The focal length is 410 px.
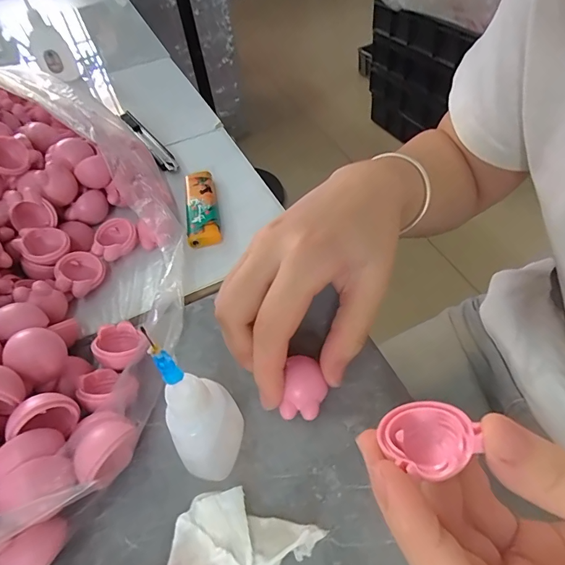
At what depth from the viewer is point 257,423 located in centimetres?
20.9

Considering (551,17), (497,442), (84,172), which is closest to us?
(497,442)

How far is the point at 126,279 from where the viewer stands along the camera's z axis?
0.934ft

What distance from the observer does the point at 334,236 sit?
0.638 feet

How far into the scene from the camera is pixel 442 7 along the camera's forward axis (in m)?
1.280

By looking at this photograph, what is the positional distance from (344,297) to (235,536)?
11.9 cm

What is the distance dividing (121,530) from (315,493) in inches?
3.53

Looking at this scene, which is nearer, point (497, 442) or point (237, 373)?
point (497, 442)

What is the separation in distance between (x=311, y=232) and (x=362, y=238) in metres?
0.028

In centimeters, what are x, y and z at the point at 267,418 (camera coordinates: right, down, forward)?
(-0.8, 6.9, 21.0)

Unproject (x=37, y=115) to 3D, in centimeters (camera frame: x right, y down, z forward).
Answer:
(-22.4, -15.3, 37.6)

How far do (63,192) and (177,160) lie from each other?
0.103 metres

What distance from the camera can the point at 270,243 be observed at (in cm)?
19.8

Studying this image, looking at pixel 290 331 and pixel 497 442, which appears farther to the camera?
pixel 290 331

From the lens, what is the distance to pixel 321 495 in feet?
0.611

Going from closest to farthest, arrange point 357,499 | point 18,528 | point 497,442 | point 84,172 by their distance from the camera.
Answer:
point 497,442 < point 18,528 < point 357,499 < point 84,172

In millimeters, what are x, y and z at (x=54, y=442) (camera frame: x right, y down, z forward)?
(-99, 70, 179)

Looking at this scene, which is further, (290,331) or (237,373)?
(237,373)

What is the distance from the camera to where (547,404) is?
1.023ft

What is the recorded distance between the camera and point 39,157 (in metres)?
0.305

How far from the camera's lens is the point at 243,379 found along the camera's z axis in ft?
0.744

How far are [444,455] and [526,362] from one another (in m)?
0.254

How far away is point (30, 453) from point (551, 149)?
0.324 m
